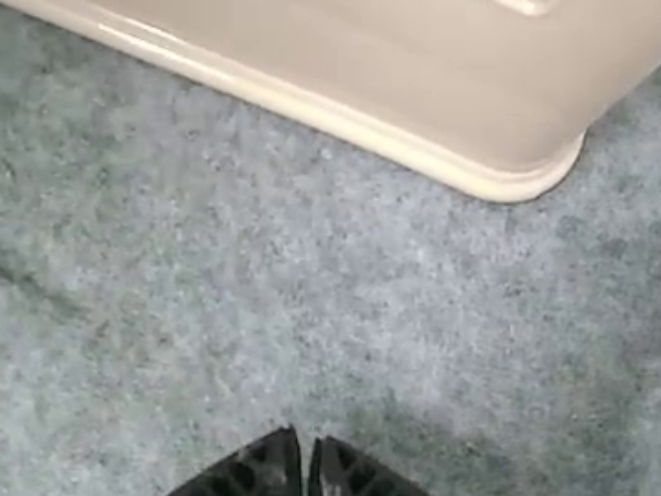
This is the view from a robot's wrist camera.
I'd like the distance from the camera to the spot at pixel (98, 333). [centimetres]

15 cm

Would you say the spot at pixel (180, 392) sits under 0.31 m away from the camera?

yes

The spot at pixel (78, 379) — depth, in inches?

6 in

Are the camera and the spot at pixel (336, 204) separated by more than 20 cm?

no

